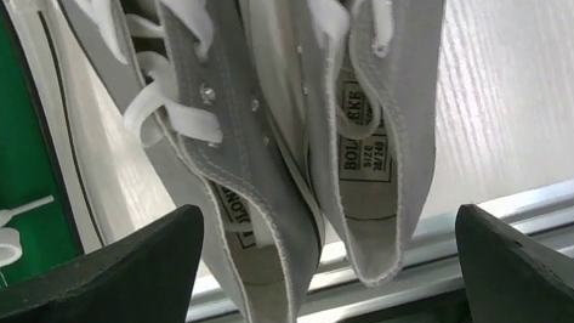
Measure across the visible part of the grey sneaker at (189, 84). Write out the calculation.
Actual span ~ 5.8 cm
Edge pixels: (124, 116), (249, 55)
Span in pixels = sqrt((249 - 124)**2 + (116 - 55)**2) = 139 px
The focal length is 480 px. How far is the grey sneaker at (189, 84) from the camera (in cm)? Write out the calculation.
Depth = focal length * actual span / span in pixels = 480 * 5.8 / 139 = 20.0 cm
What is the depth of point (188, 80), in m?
0.17
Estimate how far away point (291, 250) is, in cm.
20.7
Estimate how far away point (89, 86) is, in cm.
24.9
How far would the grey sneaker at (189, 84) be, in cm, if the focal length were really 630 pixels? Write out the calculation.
Depth = focal length * actual span / span in pixels = 630 * 5.8 / 139 = 26.3 cm
